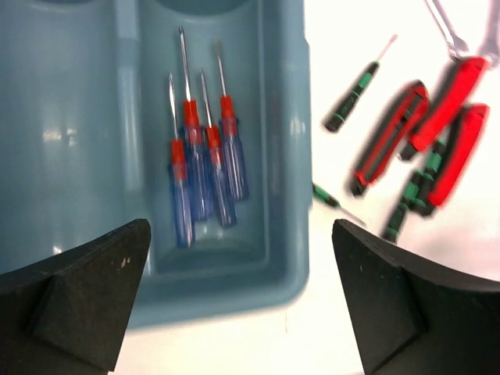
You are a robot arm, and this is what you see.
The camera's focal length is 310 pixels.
Trimming the picture strip by strip from its top, does the green-and-black screwdriver located at [320, 194] survive longer than the separate red handle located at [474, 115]?
yes
A vertical line sweeps across the photo from right to left. Which does it reach last, the separate red handle or the thin blue-and-red-handled screwdriver located at [195, 140]?
the thin blue-and-red-handled screwdriver
Tap the green-and-black screwdriver located at [320, 194] on its left side, camera view. Does the green-and-black screwdriver located at [320, 194] end up closer or farther, relative to the thin blue-and-red-handled screwdriver located at [195, 140]?
farther
Say the separate red handle is blown leftward. Does it drift toward the edge or the middle of the image?
the middle
